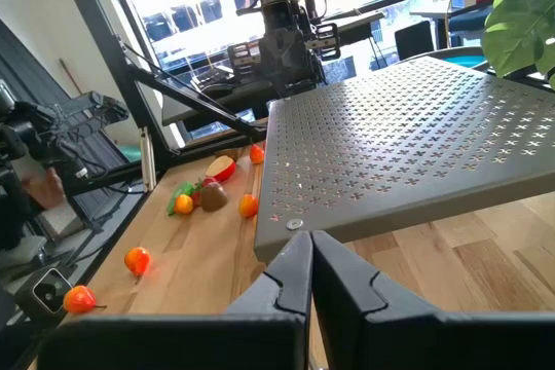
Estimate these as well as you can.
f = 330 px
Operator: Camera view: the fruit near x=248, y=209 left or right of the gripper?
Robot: Horizontally, the fruit near x=248, y=209 is offset from the gripper to the left.
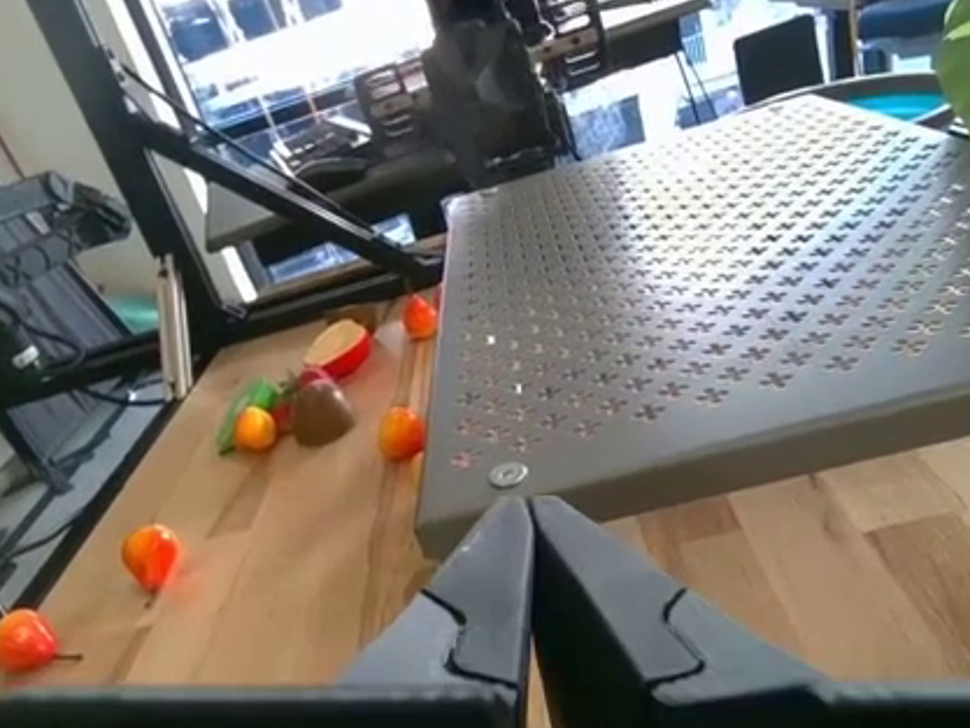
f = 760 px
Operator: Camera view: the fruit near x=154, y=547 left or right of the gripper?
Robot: Horizontally, the fruit near x=154, y=547 is offset from the gripper to the left.
